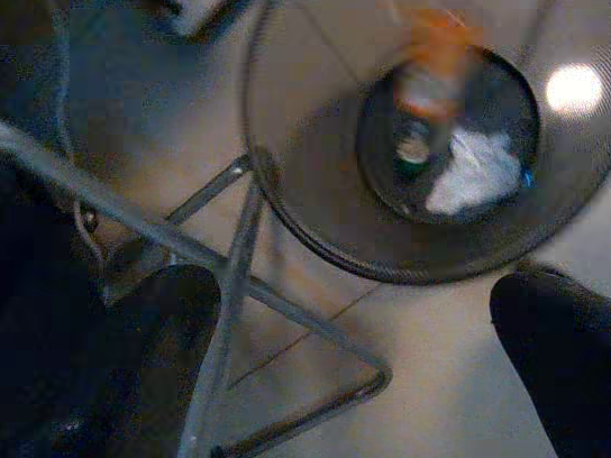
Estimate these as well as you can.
| straight-line distance the plastic bottle at (428,98) to the surface at (409,201) | 11.4 centimetres |
| dist the surface at (356,264) to the surface at (325,387) | 34.6 centimetres |
| depth reading for the plastic bottle at (428,98) | 49.1 centimetres |
| extra depth of the surface at (333,401) over the surface at (512,51) | 18.3 centimetres |
| 3D distance between the surface at (463,180) and the surface at (512,51) | 13.6 centimetres |
